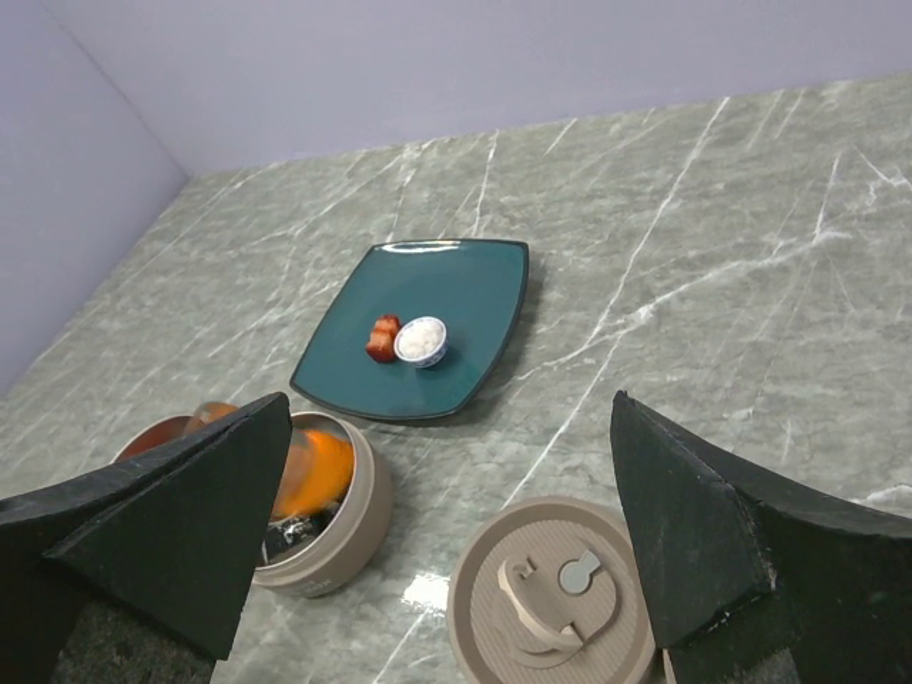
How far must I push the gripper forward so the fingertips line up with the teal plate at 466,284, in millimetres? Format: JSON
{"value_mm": 261}
